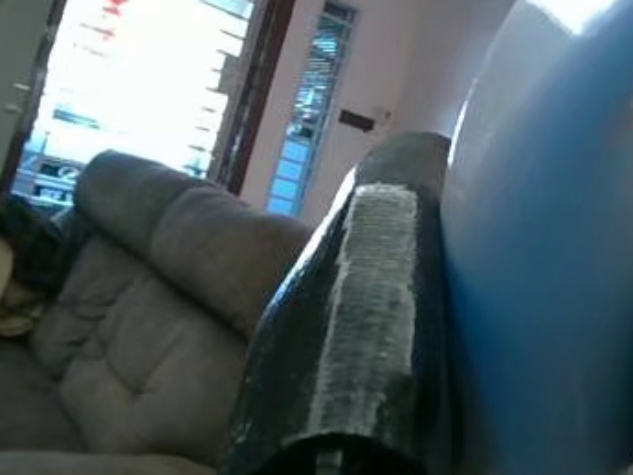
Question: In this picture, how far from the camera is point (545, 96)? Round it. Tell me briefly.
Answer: From the viewpoint of this photo, point (545, 96) is 2 inches away.

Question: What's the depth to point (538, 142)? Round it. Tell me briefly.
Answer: In camera coordinates, point (538, 142) has a depth of 2 inches.

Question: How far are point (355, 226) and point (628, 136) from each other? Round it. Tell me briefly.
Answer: Point (628, 136) lies at a distance from point (355, 226) of about 1 inch.

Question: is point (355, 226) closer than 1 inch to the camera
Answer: No.

